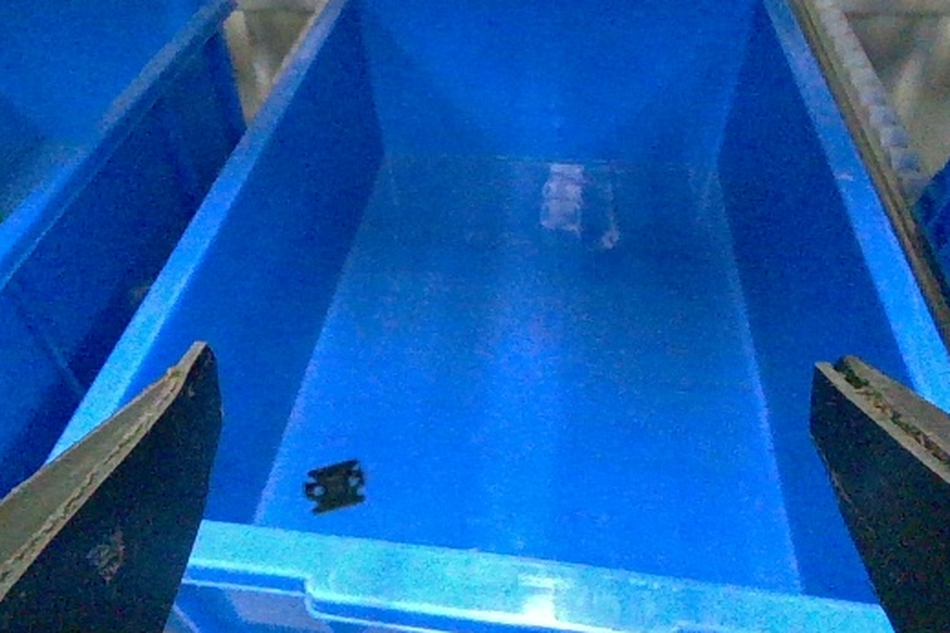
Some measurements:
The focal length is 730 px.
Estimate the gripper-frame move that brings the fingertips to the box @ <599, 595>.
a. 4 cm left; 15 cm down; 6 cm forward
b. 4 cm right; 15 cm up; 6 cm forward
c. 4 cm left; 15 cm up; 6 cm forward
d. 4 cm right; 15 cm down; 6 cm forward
d.
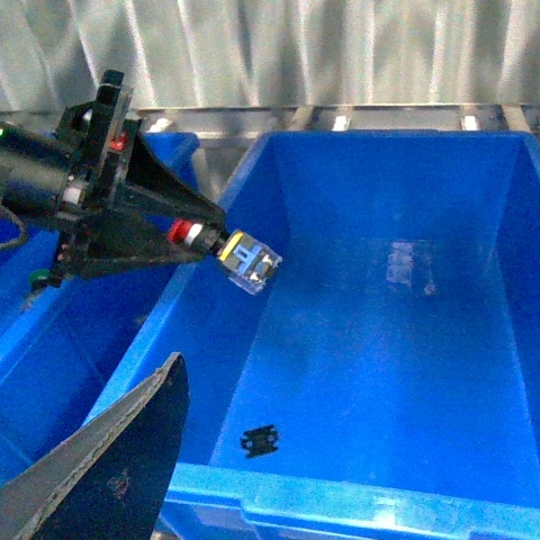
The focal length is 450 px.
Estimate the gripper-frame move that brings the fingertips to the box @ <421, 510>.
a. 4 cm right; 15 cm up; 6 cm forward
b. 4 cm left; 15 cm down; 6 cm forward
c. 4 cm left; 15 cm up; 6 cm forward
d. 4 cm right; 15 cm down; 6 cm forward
d.
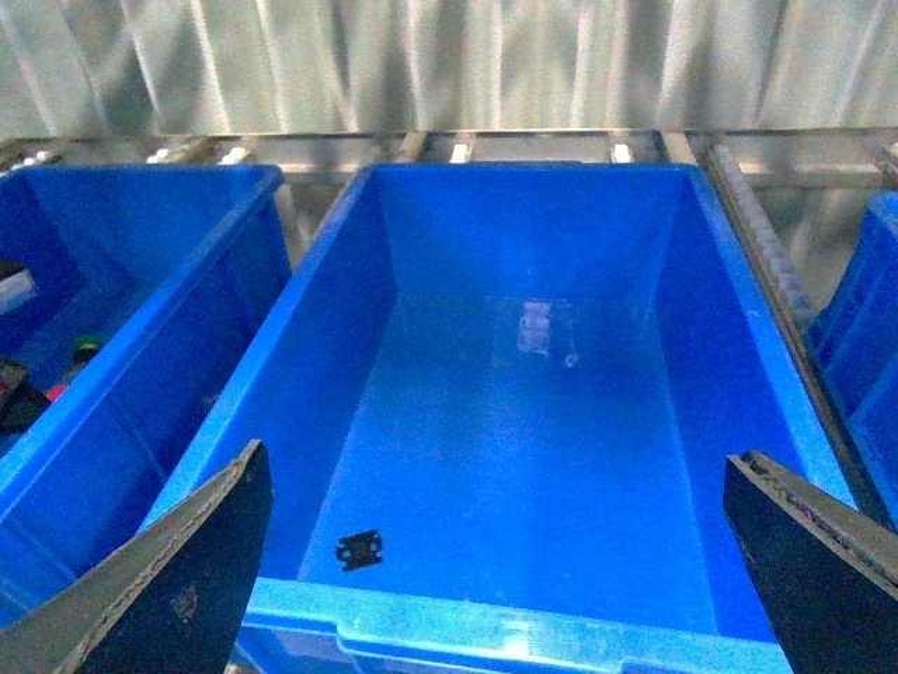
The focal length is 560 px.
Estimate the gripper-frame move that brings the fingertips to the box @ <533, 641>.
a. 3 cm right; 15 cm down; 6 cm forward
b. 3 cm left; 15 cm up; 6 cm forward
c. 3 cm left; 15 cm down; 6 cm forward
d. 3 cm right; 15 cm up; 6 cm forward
a.
